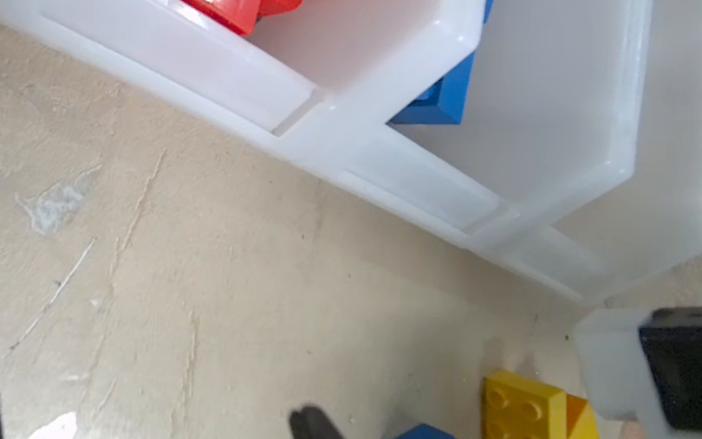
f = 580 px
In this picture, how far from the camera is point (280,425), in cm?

Approximately 25.9 cm

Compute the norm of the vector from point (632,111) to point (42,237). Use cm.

Approximately 24.0 cm

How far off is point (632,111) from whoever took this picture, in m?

Approximately 0.287 m

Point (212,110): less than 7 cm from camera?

No

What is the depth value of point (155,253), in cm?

Approximately 20.2 cm

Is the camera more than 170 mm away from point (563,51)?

Yes

